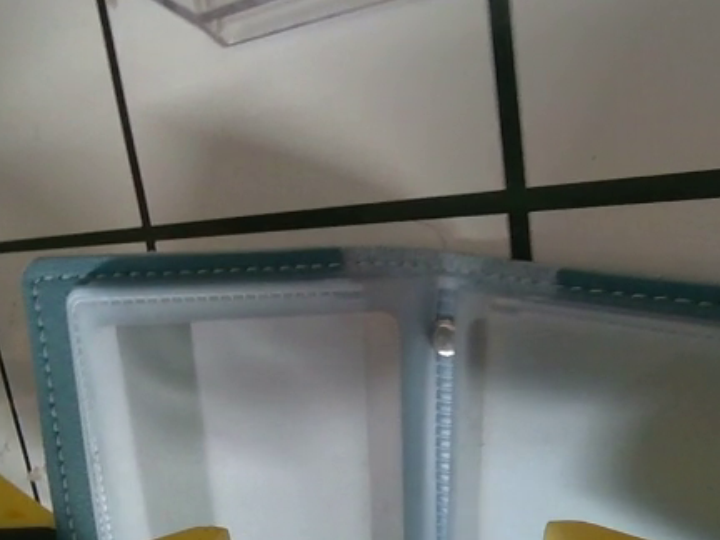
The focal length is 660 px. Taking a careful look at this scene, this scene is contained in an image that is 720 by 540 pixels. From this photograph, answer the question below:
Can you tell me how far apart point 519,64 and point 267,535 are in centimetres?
9.4

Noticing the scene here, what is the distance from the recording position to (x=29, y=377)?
0.223m

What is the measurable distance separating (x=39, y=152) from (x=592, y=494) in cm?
17.0

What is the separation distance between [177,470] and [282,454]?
2.0cm

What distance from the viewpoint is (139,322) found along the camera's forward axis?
114 mm

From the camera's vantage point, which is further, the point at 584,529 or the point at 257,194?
the point at 257,194

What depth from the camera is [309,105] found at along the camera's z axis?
0.131 metres

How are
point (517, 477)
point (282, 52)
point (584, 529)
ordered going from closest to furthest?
point (584, 529), point (517, 477), point (282, 52)

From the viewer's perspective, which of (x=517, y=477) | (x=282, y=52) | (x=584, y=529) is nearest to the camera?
(x=584, y=529)

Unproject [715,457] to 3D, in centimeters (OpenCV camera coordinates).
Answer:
(4.9, 2.6, 8.8)

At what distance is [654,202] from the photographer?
9.7 cm

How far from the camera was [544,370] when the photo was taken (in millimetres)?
100

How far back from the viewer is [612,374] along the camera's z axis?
0.308ft

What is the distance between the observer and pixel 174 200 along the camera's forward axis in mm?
160

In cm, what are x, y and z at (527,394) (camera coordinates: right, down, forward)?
(2.6, 2.0, 10.2)

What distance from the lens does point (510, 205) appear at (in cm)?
11.1

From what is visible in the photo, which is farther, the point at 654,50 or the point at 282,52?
the point at 282,52

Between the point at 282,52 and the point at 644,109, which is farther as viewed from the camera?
the point at 282,52

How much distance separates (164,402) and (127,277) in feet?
0.076

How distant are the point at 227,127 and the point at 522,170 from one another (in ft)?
0.222

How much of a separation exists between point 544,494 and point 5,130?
18.2cm

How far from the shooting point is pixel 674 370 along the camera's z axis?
8.9 centimetres

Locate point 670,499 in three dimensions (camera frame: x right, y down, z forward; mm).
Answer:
(45, 33, 92)
